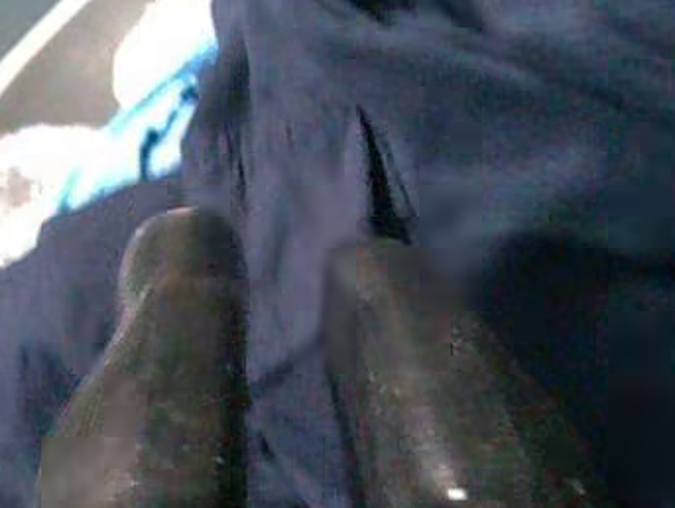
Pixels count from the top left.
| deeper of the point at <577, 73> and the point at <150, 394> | point at <577, 73> |
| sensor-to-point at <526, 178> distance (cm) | 13.3 |
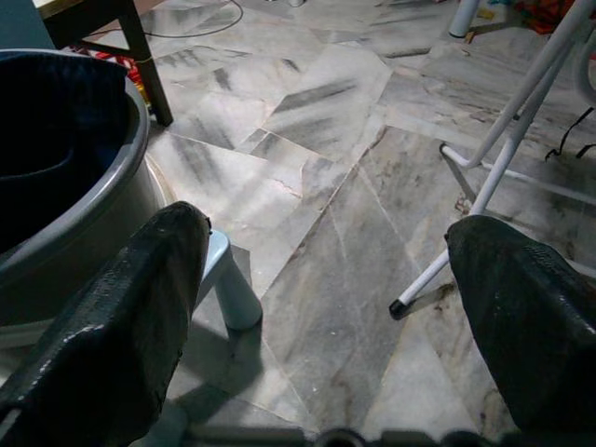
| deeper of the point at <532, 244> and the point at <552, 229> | point at <552, 229> |
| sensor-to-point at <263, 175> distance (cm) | 107.3 |
